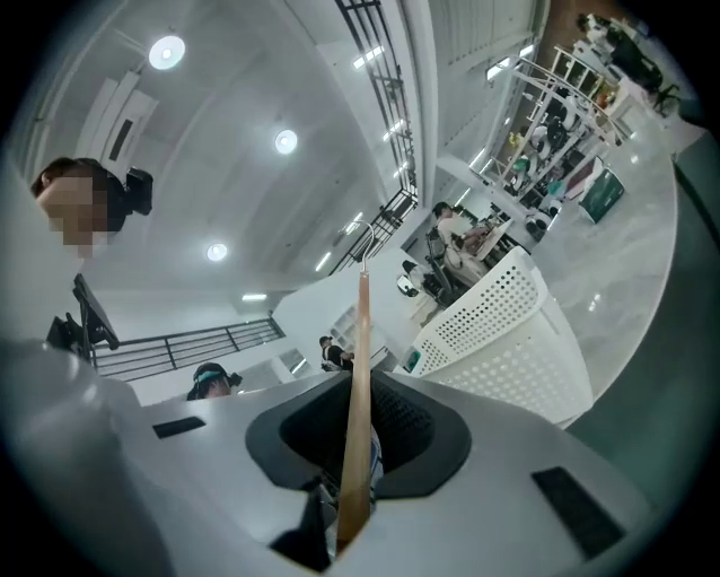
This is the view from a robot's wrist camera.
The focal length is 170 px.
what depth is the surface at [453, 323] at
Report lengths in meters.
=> 0.436
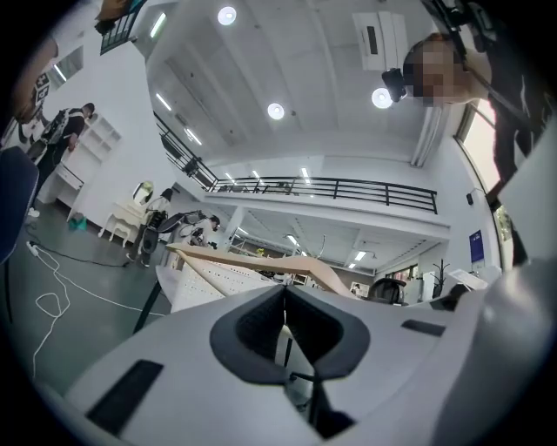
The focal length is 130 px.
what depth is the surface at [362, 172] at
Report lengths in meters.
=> 3.467
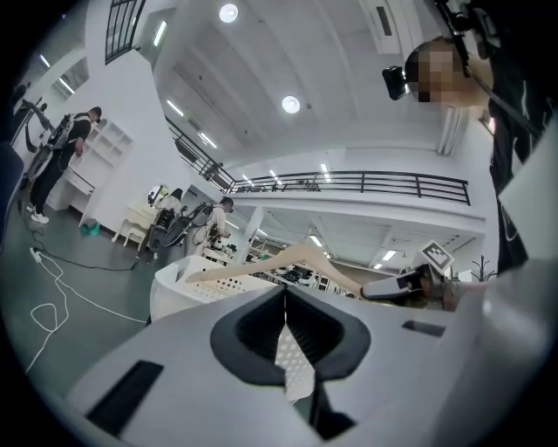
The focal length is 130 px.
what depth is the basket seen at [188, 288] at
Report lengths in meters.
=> 0.287
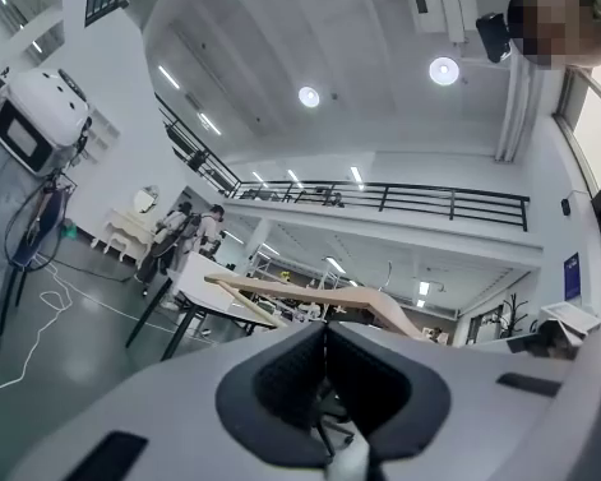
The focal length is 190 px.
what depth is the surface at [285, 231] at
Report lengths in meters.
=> 5.960
